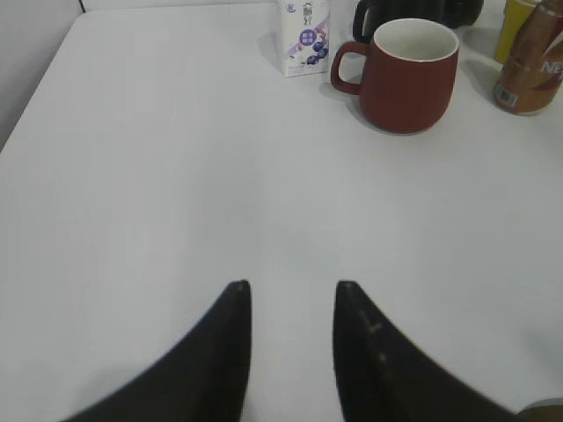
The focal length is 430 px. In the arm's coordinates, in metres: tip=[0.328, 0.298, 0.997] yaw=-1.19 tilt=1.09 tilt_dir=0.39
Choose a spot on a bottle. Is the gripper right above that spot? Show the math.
Bottle: pixel (529, 83)
Where the gripper would land: below the image
Offset right in the image ≈ 0.235 m
Offset up in the image ≈ 0.312 m
Image right, in the arm's axes = (cos(yaw), sin(yaw)) = (cos(-1.19), sin(-1.19)) = (0.372, -0.928)
Image up, in the arm's axes = (-sin(yaw), cos(yaw)) = (0.928, 0.372)
Move = offset right · image right + offset up · image up = 0.235 · (0.372, -0.928) + 0.312 · (0.928, 0.372) = (0.377, -0.102) m
Goal = tip + move = (0.328, 0.298) + (0.377, -0.102) = (0.705, 0.196) m
Length of the move = √(0.377² + (-0.102)²) = 0.391 m
Lined up (within 0.02 m)? 0.391 ≥ 0.02, so no
